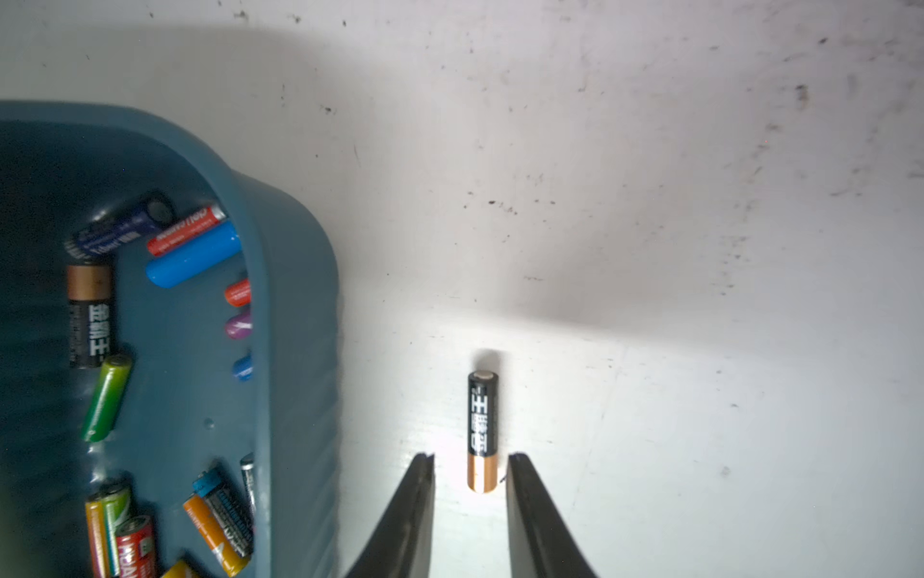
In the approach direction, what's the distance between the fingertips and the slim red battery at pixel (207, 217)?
Close to 0.080 m.
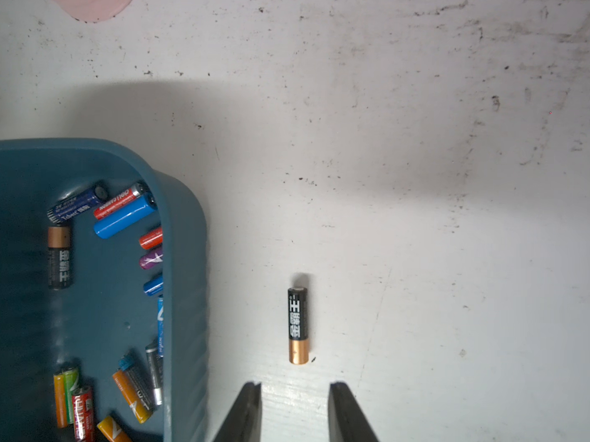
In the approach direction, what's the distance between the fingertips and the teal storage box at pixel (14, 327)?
Close to 0.097 m.
